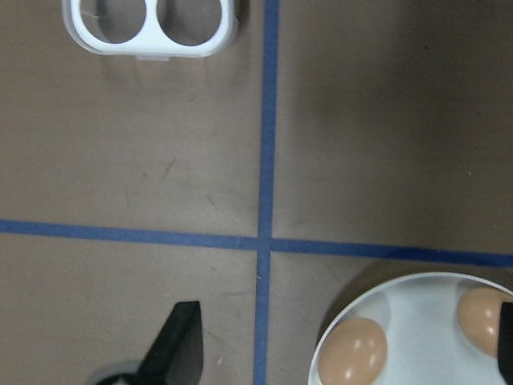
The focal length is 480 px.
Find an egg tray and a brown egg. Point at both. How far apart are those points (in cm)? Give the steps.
Egg tray: at (133, 2), depth ≈ 32.2 cm
Brown egg: at (353, 355), depth ≈ 32.8 cm
Difference in the image plane ≈ 27.9 cm
Depth difference = 32.8 - 32.2 = 0.6 cm
Distance = √(difference in the image plane² + depth difference²) = √(27.9² + 0.6²) = 27.9 cm
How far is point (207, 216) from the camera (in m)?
0.35
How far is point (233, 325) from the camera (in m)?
0.36
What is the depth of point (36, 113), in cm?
33.9
